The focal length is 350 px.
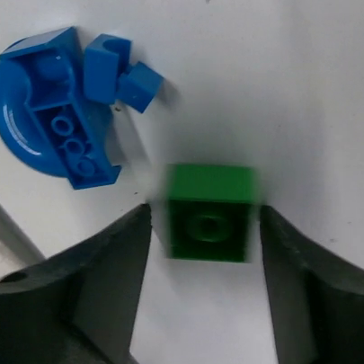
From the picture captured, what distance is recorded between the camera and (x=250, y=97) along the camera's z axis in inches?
4.59

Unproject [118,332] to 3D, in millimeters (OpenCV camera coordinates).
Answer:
(-18, 42, 103)

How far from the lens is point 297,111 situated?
0.385 feet

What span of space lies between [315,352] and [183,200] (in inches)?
2.83

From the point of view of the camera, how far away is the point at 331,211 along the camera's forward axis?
142 millimetres

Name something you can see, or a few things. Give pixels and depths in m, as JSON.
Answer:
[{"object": "green brick", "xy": [212, 212], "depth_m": 0.127}]

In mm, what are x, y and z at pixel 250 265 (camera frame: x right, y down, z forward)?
(33, 40, 168)

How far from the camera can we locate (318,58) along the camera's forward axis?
0.347ft

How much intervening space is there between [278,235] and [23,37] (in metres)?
0.101

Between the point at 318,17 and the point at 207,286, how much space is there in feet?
0.442

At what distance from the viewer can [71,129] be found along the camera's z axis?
0.363 feet

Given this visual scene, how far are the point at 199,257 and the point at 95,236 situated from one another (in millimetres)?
49

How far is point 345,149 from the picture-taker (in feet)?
0.405

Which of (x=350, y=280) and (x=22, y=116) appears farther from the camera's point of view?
(x=22, y=116)

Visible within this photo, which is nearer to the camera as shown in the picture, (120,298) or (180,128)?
(120,298)

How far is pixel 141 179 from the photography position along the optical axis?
0.473 feet

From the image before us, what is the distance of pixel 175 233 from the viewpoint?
0.449 ft

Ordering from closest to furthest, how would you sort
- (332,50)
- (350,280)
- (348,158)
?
1. (350,280)
2. (332,50)
3. (348,158)
